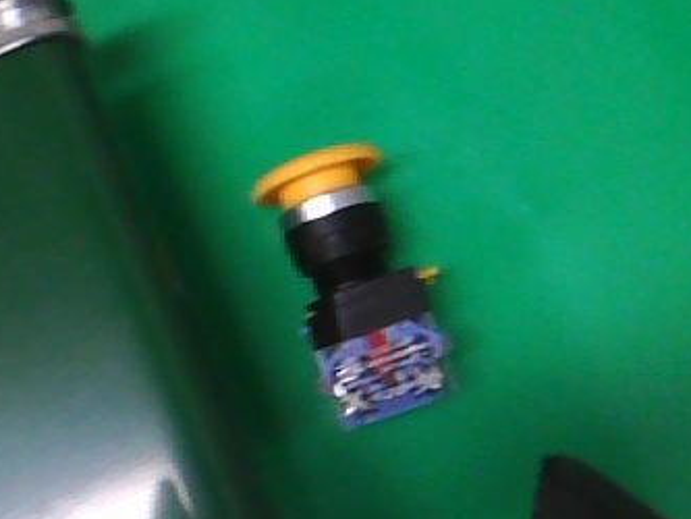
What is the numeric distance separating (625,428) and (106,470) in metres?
0.153

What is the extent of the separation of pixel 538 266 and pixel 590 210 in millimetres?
24

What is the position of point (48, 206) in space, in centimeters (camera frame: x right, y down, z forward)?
(-7.3, -1.3, 24.7)

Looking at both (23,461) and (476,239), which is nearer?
(23,461)

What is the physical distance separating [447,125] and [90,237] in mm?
129

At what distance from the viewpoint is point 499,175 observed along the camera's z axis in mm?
324

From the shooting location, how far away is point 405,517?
0.297 metres

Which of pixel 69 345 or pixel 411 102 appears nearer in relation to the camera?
pixel 69 345

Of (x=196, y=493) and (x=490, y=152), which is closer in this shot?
(x=196, y=493)

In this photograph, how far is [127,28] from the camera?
0.330 meters

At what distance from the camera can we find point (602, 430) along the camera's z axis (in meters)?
0.305

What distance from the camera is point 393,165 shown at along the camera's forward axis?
32.3 cm

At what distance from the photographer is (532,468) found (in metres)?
0.302

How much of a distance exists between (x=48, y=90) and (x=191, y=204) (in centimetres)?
7.2

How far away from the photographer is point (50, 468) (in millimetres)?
233

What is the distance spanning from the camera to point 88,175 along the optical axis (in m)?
0.251

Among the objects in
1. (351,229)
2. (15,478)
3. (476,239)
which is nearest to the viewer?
(15,478)

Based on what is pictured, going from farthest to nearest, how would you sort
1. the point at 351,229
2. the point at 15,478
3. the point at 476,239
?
the point at 476,239, the point at 351,229, the point at 15,478

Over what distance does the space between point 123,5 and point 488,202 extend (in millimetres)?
134

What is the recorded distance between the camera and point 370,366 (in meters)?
0.278

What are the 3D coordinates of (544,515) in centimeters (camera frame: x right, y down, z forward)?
(2.1, 2.7, 11.3)

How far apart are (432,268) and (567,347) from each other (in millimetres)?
47

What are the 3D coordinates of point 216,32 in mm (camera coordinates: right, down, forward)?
(-42, -74, 331)
